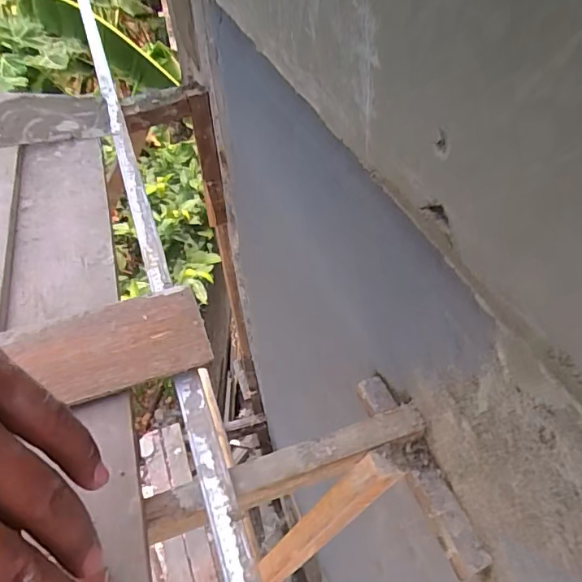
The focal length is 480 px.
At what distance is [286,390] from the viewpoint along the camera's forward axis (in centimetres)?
251.2

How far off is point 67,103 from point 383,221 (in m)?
1.100

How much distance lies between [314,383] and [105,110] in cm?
169.3

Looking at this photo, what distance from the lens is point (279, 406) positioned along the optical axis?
255.3cm

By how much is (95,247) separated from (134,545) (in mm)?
530

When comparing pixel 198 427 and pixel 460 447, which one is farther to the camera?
pixel 198 427

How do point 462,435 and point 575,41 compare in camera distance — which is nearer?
point 575,41

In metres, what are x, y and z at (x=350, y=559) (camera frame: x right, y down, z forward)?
(0.291, 1.311, 2.343)

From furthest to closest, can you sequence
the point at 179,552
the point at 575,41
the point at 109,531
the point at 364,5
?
the point at 179,552, the point at 109,531, the point at 364,5, the point at 575,41

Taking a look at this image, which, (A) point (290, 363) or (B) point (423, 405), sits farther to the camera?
(A) point (290, 363)

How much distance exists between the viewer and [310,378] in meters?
2.465

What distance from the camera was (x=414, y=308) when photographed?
212.1 cm

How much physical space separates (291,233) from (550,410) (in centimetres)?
150.5

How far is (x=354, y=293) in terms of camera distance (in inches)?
82.76

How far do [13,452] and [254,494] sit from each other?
502mm

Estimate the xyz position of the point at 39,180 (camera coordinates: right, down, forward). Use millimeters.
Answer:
(-547, -239, 1044)

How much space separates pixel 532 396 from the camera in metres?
0.417

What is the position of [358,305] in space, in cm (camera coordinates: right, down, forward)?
(30.4, 6.4, 215.4)

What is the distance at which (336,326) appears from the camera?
226.5cm

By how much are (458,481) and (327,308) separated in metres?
1.600

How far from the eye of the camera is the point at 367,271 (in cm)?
200.1

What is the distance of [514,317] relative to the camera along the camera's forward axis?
12.99 inches

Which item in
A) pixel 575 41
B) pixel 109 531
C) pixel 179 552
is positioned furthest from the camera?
pixel 179 552
